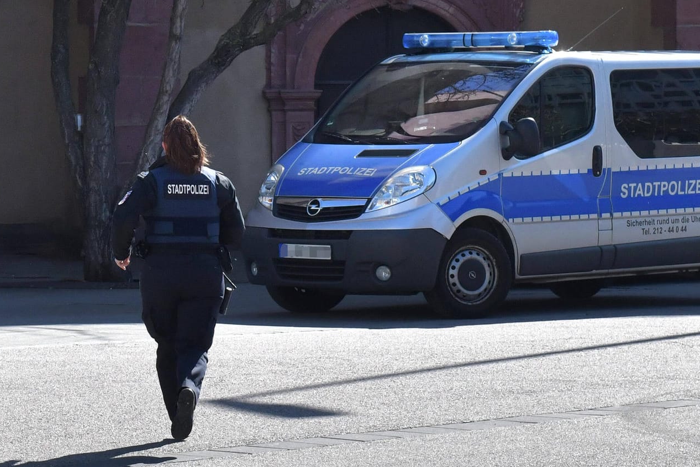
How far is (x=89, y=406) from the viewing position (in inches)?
608

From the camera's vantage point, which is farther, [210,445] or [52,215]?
[52,215]

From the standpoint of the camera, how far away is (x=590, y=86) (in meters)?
24.7

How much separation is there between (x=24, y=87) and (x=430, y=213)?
16.7 meters

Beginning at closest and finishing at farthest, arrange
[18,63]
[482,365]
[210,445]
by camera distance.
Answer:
[210,445] → [482,365] → [18,63]

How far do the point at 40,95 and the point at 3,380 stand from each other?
21.9m

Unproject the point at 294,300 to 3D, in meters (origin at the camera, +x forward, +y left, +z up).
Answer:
(24.74, 0.45, -0.55)

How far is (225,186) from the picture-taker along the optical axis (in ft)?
47.3

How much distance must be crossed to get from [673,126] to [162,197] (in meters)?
12.1

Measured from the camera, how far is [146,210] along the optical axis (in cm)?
1413

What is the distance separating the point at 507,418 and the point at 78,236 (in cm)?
2357

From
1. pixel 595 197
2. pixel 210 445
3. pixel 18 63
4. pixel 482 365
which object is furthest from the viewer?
pixel 18 63

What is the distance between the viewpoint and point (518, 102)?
23880mm

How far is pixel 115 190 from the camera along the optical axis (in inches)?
1228

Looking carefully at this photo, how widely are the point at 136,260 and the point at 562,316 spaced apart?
37.0 feet

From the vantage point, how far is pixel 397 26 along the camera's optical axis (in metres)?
39.2

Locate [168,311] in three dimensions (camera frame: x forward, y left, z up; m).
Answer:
(14.20, 0.85, -0.37)

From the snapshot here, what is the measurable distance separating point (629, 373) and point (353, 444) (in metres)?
4.37

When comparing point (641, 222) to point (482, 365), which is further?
point (641, 222)

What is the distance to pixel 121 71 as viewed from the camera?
3628 centimetres

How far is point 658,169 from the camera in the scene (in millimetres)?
25376

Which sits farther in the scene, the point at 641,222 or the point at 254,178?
the point at 254,178

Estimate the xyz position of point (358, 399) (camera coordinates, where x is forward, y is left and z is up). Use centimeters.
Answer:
(1591, -4, -87)
